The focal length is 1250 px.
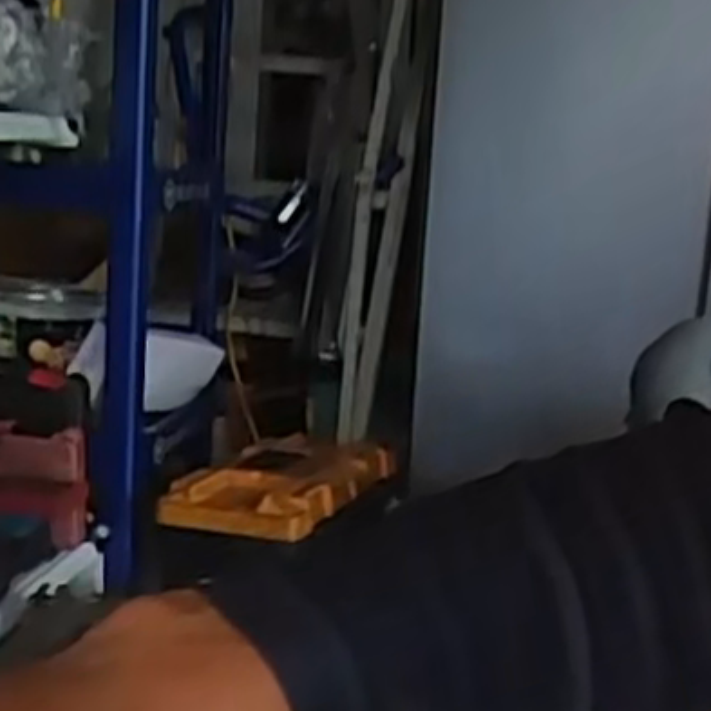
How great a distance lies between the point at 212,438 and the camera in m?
2.122

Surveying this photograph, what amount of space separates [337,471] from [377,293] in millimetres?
478

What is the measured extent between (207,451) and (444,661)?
183.8 centimetres

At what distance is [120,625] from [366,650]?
0.060 meters

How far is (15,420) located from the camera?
1.518 metres

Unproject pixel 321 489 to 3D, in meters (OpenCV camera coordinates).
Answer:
(-0.045, 0.174, 1.610)

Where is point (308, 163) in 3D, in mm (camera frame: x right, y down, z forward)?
(-93, -369, 2474)

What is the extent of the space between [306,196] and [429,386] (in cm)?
43.4

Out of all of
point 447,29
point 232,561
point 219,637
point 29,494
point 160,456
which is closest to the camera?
point 219,637

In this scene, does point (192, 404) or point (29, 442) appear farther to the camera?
point (192, 404)

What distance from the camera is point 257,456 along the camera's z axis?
1.793 meters

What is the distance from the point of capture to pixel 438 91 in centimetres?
221.0

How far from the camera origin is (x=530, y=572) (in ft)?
1.041

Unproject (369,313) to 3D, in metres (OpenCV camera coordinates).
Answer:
(0.023, -0.068, 2.112)

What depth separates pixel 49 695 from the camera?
26.6cm

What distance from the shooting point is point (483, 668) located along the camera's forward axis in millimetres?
318

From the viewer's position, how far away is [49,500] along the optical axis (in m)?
1.387

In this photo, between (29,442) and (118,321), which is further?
(118,321)

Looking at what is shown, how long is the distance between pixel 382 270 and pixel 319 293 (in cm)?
15.8

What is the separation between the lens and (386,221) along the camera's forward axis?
7.014ft

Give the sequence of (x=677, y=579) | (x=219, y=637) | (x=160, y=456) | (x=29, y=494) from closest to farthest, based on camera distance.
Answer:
1. (x=219, y=637)
2. (x=677, y=579)
3. (x=29, y=494)
4. (x=160, y=456)

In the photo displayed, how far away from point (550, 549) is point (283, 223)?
1.917 m

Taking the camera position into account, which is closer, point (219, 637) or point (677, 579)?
point (219, 637)
